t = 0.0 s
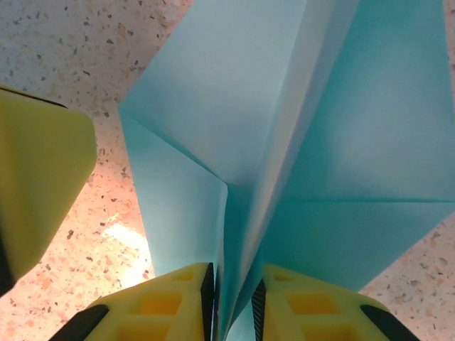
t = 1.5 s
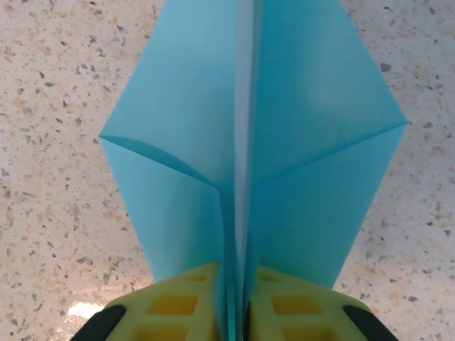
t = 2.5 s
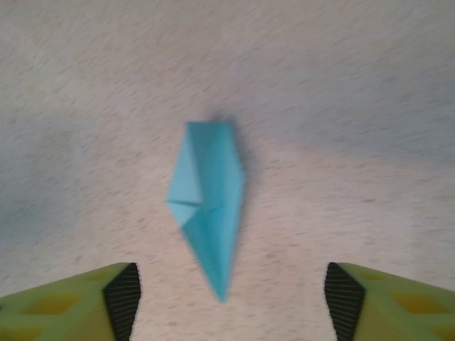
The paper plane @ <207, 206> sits 29.7 cm from the camera.
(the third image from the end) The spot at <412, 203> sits 9.6 cm from the camera.
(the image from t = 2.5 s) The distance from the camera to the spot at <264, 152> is 32.8 cm.
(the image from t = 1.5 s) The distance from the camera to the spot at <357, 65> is 10.0 cm.
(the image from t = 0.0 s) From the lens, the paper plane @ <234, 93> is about 10.0 cm away.
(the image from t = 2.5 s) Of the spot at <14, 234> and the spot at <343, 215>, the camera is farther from the spot at <14, 234>.
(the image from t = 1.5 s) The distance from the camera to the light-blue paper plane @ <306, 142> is 9.9 cm.
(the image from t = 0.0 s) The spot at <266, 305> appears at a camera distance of 6.5 cm.
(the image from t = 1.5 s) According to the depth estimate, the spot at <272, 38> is 10.0 cm from the camera.
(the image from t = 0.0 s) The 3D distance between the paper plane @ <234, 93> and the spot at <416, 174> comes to 6.9 cm.
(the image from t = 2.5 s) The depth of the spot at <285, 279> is 28.5 cm.
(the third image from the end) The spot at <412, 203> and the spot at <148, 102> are 10.2 cm apart.
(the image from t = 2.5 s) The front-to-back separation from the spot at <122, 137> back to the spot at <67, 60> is 5.6 cm.
